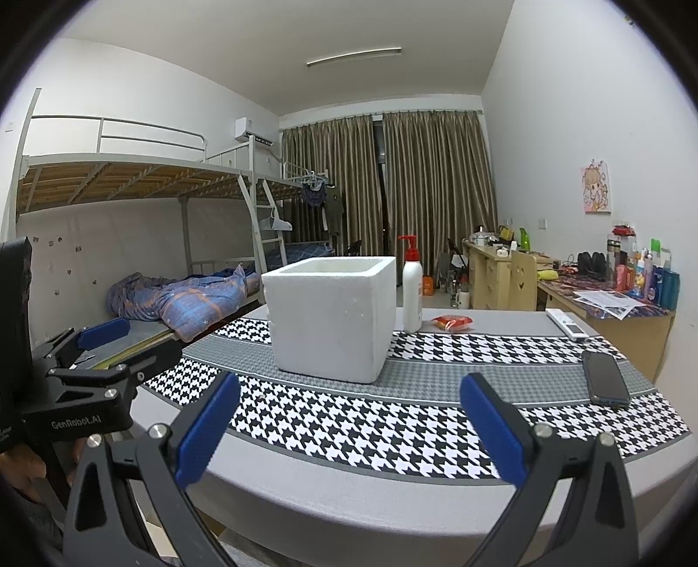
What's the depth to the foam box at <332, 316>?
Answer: 0.36 metres.
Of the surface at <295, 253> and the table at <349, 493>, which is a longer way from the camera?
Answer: The surface at <295, 253>.
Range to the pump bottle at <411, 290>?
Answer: 0.52 metres.
